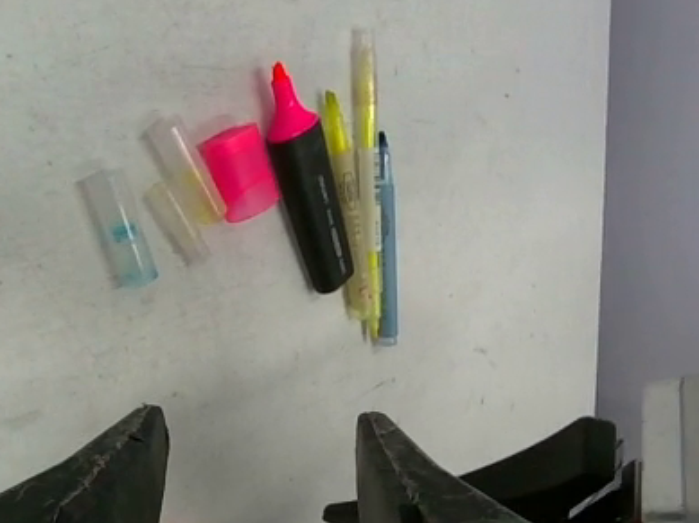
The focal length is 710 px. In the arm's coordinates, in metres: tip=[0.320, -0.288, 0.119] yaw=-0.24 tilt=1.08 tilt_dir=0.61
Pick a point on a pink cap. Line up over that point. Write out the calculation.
Pink cap: at (234, 153)
Spot straight below the gripper: (5, 369)
Offset right in the image ~ 0.085 m
Offset up in the image ~ 0.070 m
Image right, in the arm's axes = (cos(yaw), sin(yaw)) = (cos(-0.24), sin(-0.24)) = (0.971, -0.238)
Image up, in the arm's axes = (-sin(yaw), cos(yaw)) = (0.238, 0.971)
Move = offset right * image right + offset up * image up = 0.085 * (0.971, -0.238) + 0.070 * (0.238, 0.971) = (0.099, 0.048) m
Goal = tip + move = (0.320, -0.288) + (0.099, 0.048) = (0.419, -0.240) m
Length of the move = sqrt(0.099**2 + 0.048**2) = 0.110 m
Lined up already (within 0.02 m)? 0.110 >= 0.02, so no
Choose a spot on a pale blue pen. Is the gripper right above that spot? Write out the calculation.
Pale blue pen: at (387, 193)
Spot straight below the gripper: (5, 369)
Offset right in the image ~ 0.192 m
Offset up in the image ~ 0.060 m
Image right, in the arm's axes = (cos(yaw), sin(yaw)) = (cos(-0.24), sin(-0.24)) = (0.971, -0.238)
Image up, in the arm's axes = (-sin(yaw), cos(yaw)) = (0.238, 0.971)
Move = offset right * image right + offset up * image up = 0.192 * (0.971, -0.238) + 0.060 * (0.238, 0.971) = (0.201, 0.013) m
Goal = tip + move = (0.320, -0.288) + (0.201, 0.013) = (0.521, -0.275) m
Length of the move = sqrt(0.201**2 + 0.013**2) = 0.201 m
Lined up (within 0.02 m)? 0.201 >= 0.02, so no
